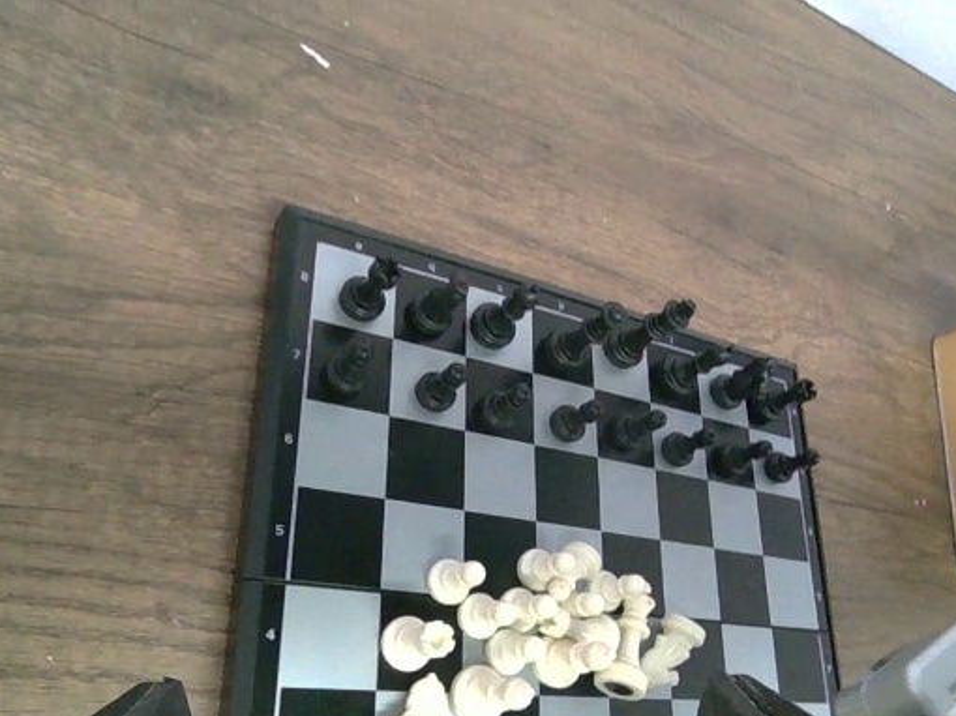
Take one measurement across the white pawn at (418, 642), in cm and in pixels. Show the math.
True size ≈ 1.7 cm
Opposite edges: (418, 617), (418, 670)
Size in pixels = 670 - 617 = 53 px
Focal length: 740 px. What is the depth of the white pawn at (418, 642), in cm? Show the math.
Distance from the camera = focal length × true size / size in pixels = 740 × 1.7 / 53 = 23.7 cm
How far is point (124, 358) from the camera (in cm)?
24.9
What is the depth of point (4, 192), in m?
0.246
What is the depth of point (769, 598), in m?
0.333
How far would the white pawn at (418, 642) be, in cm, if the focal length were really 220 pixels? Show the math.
Distance from the camera = focal length × true size / size in pixels = 220 × 1.7 / 53 = 7.1 cm
